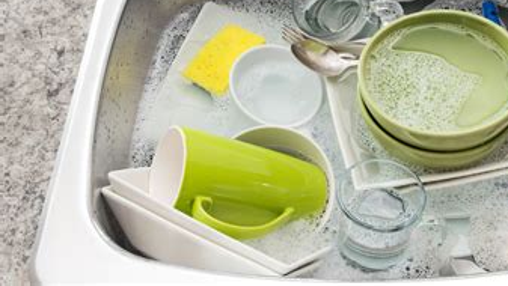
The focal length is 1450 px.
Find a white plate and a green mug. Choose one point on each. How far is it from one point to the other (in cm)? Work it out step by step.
White plate: pixel (140, 197), depth ≈ 118.4 cm
Green mug: pixel (234, 182), depth ≈ 119.7 cm
Gap in the image plane ≈ 7.6 cm
Depth gap = 119.7 - 118.4 = 1.3 cm
Straight-line distance = √(gap in the image plane² + depth gap²) = √(7.6² + 1.3²) = 7.7 cm
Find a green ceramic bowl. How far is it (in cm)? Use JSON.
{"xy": [469, 131], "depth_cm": 120.8}
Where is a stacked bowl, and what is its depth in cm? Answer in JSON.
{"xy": [442, 88], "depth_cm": 128.3}
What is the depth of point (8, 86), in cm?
131.1
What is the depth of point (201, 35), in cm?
139.7
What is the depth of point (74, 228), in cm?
118.4
